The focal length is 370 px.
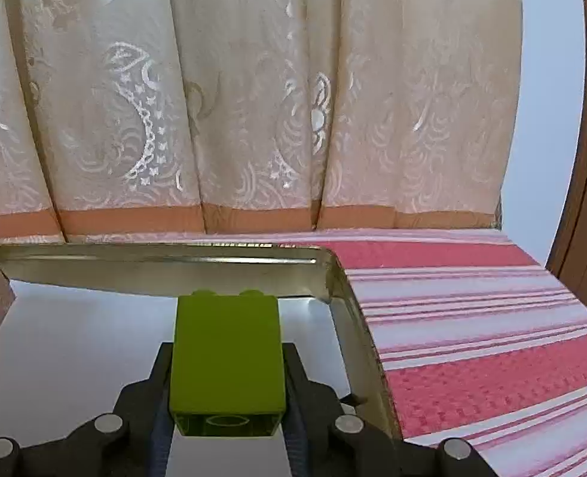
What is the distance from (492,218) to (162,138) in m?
0.415

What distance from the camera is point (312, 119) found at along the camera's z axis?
0.335m

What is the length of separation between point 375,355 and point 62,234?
335 mm

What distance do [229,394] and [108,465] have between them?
0.037 m

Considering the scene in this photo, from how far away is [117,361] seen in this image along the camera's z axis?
0.199 metres

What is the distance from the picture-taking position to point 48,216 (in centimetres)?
31.9

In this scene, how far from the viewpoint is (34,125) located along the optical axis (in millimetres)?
282

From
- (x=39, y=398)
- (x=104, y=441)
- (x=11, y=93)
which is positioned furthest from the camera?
(x=11, y=93)

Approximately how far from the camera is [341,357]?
215 millimetres

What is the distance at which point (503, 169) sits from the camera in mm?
400

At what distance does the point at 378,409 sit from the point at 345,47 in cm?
27.5

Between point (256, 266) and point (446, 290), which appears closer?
point (256, 266)

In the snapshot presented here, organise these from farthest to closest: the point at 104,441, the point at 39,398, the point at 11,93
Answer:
1. the point at 11,93
2. the point at 39,398
3. the point at 104,441

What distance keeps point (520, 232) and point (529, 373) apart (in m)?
0.407

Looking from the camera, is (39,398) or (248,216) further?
(248,216)

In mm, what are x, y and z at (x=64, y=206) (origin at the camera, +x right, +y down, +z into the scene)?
(-232, -36, 325)

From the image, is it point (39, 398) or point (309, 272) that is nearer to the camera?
point (39, 398)

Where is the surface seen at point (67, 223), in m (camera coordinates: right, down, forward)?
(-0.234, -0.019, 0.334)

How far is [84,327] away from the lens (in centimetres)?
21.8

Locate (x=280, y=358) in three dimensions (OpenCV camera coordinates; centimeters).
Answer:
(-0.3, 3.3, 9.8)

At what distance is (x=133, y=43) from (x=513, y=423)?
1.303 ft

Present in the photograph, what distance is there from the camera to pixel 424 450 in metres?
0.074

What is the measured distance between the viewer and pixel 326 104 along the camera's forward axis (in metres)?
0.332
